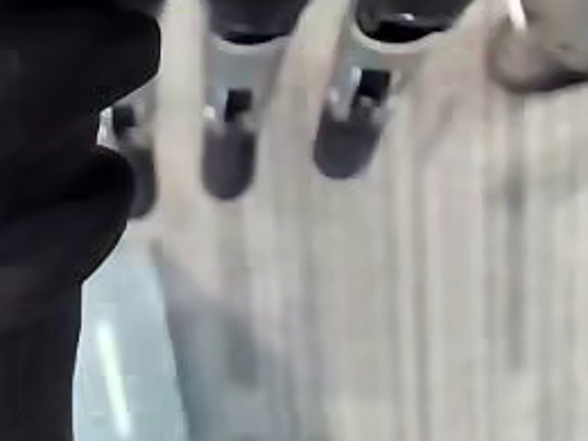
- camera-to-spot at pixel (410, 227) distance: 62.7 centimeters
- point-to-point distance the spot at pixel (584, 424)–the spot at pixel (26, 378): 65.0 centimeters
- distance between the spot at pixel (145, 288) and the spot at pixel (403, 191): 25.8 centimeters
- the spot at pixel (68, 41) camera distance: 5.5 centimeters
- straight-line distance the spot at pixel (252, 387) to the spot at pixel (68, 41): 64.6 centimeters
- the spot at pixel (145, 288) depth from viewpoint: 66.7 centimeters
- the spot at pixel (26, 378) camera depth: 6.3 centimeters
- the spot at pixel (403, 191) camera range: 62.2 centimeters
